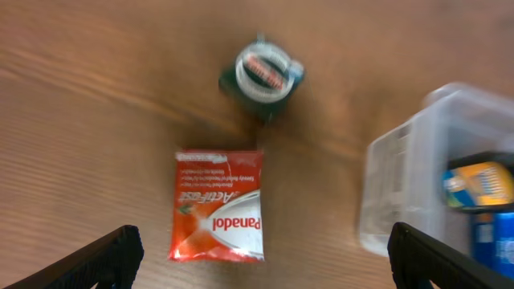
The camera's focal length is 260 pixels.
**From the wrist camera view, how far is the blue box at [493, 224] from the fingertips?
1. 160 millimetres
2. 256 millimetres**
2.

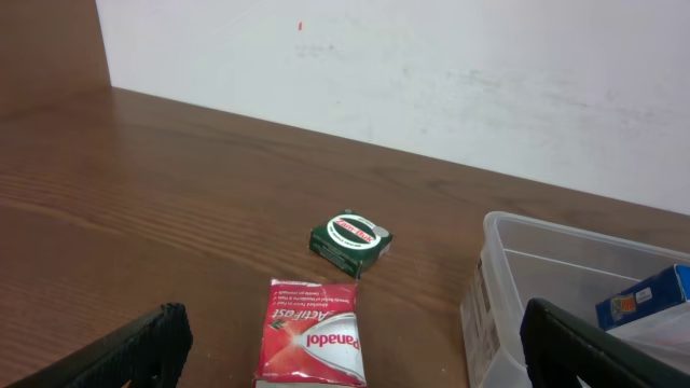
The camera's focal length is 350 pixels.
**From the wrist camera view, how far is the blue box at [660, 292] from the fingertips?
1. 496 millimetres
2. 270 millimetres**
2.

